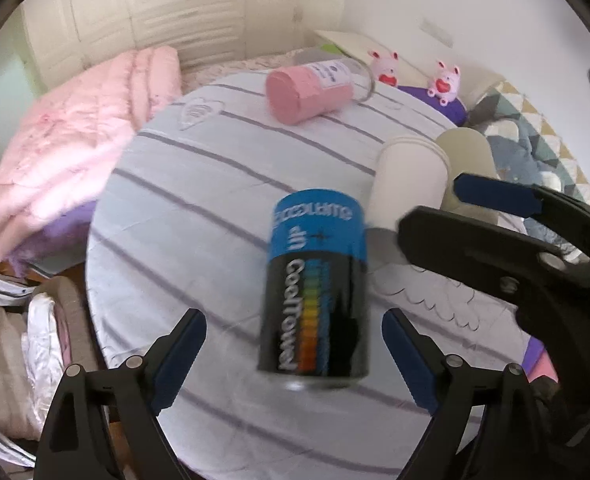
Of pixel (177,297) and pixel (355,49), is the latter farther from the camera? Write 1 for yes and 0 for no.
1
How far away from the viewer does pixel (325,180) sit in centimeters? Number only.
22.7
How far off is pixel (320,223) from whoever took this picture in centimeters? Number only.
13.6
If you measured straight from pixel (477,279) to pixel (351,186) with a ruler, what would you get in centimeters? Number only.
18.4
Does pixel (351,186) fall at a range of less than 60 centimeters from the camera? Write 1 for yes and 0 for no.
1
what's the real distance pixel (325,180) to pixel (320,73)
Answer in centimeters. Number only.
12.6
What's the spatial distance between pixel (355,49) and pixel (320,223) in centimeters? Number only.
142.4
